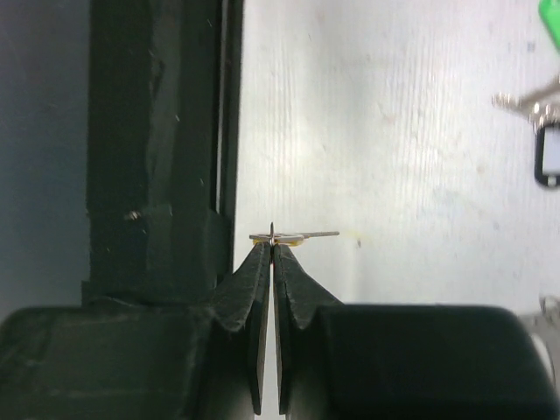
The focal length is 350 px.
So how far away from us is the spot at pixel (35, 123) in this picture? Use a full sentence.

From the viewpoint of this photo, the spot at pixel (35, 123) is 355 millimetres away.

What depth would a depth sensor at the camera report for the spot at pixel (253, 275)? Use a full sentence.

Relative to the camera, the spot at pixel (253, 275) sits at a depth of 103 millimetres.

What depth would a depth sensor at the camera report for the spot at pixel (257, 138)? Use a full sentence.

The camera is separated from the spot at pixel (257, 138) by 298 millimetres.

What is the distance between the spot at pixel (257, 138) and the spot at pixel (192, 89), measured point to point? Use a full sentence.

The spot at pixel (257, 138) and the spot at pixel (192, 89) are 77 millimetres apart.

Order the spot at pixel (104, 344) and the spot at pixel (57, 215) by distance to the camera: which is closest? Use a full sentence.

When the spot at pixel (104, 344) and the spot at pixel (57, 215) are compared by distance to the camera, the closer is the spot at pixel (104, 344).

